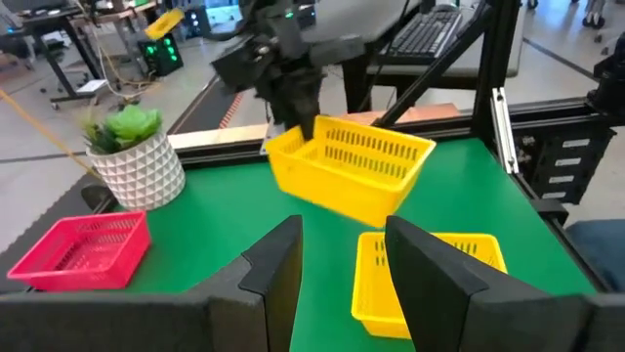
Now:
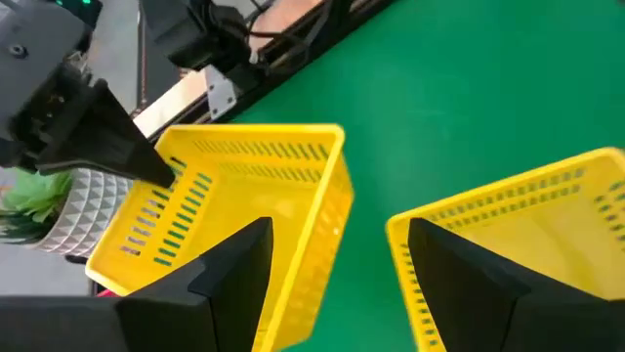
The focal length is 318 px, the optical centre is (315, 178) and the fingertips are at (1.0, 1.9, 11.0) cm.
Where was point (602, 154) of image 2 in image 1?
[486, 235]
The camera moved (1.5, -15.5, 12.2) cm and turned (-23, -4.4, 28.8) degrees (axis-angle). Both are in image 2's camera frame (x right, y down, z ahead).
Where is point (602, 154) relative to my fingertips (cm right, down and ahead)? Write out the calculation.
Same point in image 1: (486, 235)
Lens distortion: small
Without the rotation = (486, 235) rotated by (23, 4.4, -28.8) degrees = (504, 2)
Parallax in y = 2 − 154 = -152 px
Pixels from centre = 2 − 178 = -176 px
Depth = (focal length × move down − pixels from centre × move ahead) ÷ parallax = (318 × (-15.5) − (-176) × 12.2) ÷ (-152) = (-4929 − (-2147.2)) ÷ (-152) = -2781.8 ÷ (-152) = 18.3 cm
Right of the camera ≈ 16.8 cm
Down from the camera ≈ -1.5 cm
From the fingertips = (right, down, depth) − fingertips = (16.8, -1.5, 18.3) − (1.0, 1.9, 11.0) = (15.8, -3.4, 7.3) cm
Would closing now pinch that exact spot? no
